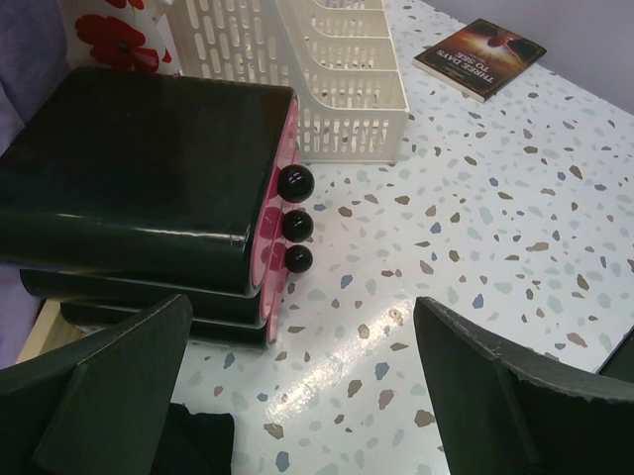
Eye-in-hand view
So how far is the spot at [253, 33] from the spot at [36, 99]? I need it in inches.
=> 7.8
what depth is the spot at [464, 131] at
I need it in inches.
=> 22.6
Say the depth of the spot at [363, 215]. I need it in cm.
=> 48.1
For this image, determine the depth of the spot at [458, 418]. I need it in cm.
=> 10.3
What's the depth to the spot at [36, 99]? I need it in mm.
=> 287
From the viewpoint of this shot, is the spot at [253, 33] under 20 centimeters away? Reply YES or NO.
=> NO.
